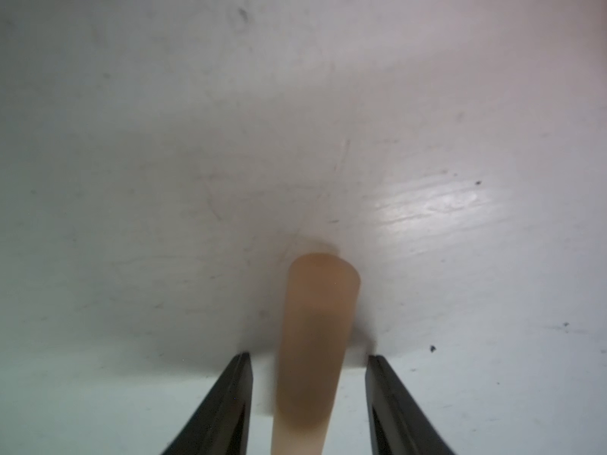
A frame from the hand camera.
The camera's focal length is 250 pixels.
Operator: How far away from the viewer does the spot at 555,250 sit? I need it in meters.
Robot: 0.074 meters.
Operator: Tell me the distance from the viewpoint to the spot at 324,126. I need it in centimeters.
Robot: 6.1 centimeters.
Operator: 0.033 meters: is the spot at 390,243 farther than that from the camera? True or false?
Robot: True.
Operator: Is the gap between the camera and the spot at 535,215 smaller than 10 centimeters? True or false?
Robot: True.
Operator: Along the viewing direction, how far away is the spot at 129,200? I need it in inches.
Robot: 2.8 inches.
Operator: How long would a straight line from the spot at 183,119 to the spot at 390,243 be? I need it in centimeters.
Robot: 6.3 centimeters.
